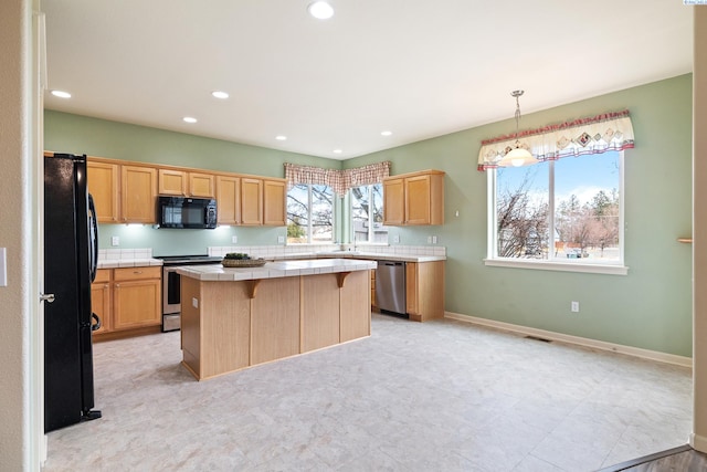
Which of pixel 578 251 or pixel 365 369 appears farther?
pixel 578 251

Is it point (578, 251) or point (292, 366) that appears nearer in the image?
point (292, 366)

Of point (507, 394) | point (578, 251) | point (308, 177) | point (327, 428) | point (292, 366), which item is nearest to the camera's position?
point (327, 428)

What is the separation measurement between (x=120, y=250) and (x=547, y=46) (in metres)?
5.30

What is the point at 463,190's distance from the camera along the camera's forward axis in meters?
5.21

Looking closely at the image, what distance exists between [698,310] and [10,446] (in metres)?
3.24

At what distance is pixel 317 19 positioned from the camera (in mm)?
2537

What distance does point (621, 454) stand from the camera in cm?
203

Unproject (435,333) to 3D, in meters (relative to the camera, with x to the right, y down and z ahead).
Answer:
(1.02, 1.20, 4.50)

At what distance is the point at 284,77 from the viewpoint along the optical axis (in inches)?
137

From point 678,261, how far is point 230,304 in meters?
4.17

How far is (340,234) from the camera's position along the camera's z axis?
729 cm

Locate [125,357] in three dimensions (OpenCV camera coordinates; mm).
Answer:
(-2288, 1219, 3650)

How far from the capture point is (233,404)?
8.65 ft

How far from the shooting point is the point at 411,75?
11.3 ft

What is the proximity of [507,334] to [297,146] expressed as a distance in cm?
431

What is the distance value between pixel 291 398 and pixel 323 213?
186 inches

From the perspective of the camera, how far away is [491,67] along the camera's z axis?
327 centimetres

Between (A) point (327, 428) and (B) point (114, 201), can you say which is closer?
(A) point (327, 428)

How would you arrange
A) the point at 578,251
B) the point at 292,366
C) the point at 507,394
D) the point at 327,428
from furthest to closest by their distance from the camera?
the point at 578,251
the point at 292,366
the point at 507,394
the point at 327,428

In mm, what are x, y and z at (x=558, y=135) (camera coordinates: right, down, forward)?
(2351, -1153, 4176)

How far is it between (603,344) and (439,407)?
8.02 ft

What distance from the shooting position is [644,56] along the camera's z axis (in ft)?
10.1
